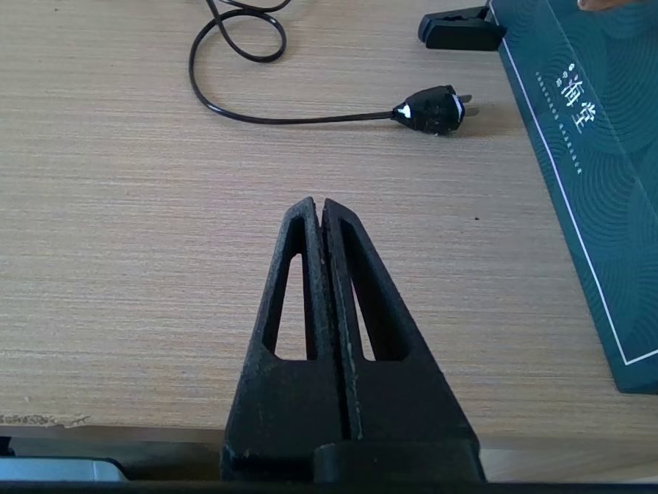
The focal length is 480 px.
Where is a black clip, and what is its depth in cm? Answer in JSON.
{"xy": [455, 29], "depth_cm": 35.7}
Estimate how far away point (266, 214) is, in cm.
28.3
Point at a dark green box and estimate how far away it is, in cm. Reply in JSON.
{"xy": [628, 73], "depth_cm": 23.8}
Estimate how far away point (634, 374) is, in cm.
22.5
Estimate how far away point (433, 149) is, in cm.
31.5
